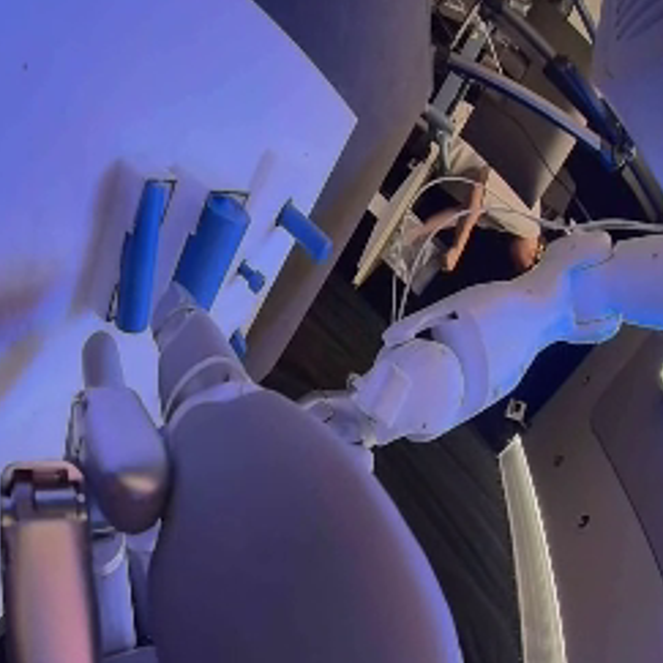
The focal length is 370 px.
The distance from the camera to the bars @ <216, 244> is 15.7 centimetres.
The surface at <426, 506> is at a depth of 174.8 centimetres.
Of the two, the surface at <282, 178> and the surface at <467, 315>, the farther is the surface at <467, 315>.
Of the surface at <66, 244> and the surface at <470, 582>, the camera is farther from the surface at <470, 582>.
A straight line from the surface at <282, 178> to the bars @ <216, 244> would be 11.7 centimetres long.
